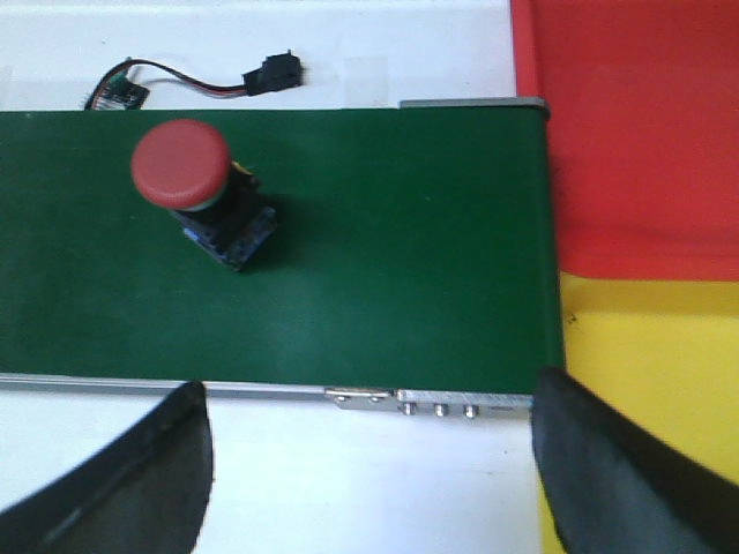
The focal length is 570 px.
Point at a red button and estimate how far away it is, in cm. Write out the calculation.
Pixel: (180, 162)
Edges: (132, 164), (230, 164)
Size in the image = 230 - 132 = 98 px
True size ≈ 3.6 cm
Depth = focal length × true size / size in the image = 570 × 3.6 / 98 = 20.9 cm
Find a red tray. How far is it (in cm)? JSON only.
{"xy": [637, 75], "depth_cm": 38.0}
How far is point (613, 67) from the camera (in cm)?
38.3
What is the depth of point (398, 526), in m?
0.303
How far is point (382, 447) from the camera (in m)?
0.317
